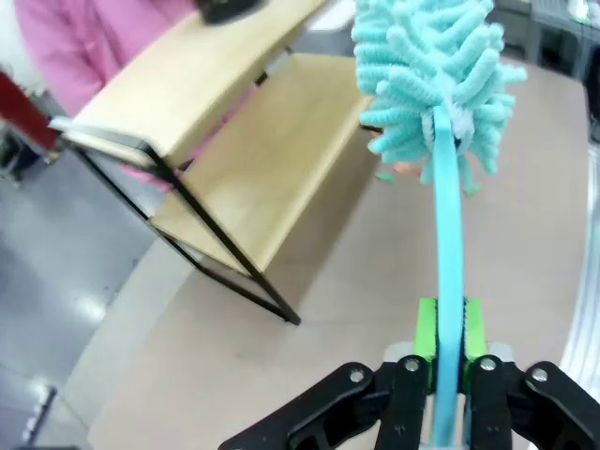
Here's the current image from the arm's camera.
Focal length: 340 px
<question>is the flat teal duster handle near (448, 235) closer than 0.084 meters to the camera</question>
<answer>no</answer>
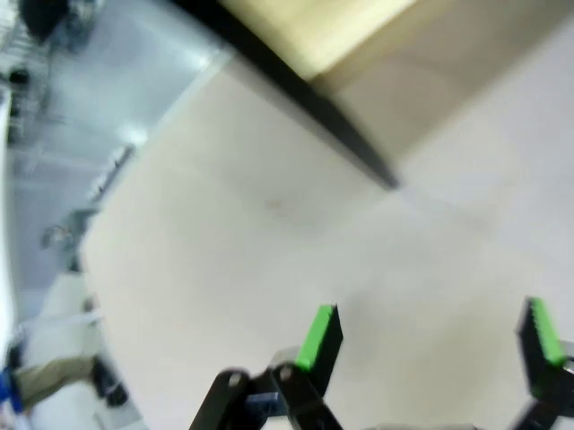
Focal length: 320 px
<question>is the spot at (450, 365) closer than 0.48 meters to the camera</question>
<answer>yes</answer>
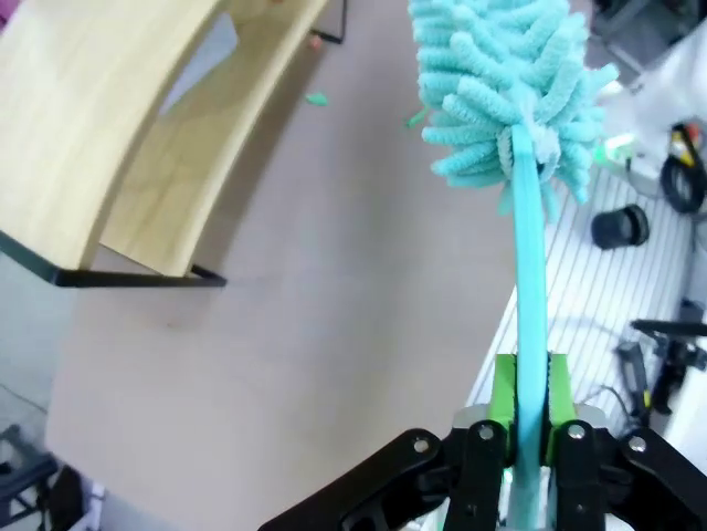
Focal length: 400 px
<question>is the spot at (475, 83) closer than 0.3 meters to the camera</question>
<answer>yes</answer>
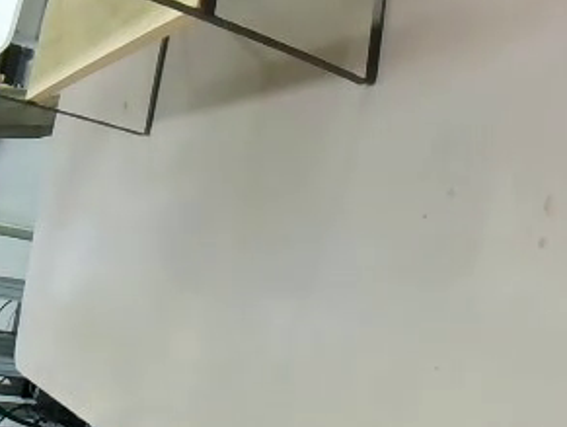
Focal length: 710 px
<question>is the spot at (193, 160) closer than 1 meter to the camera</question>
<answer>yes</answer>
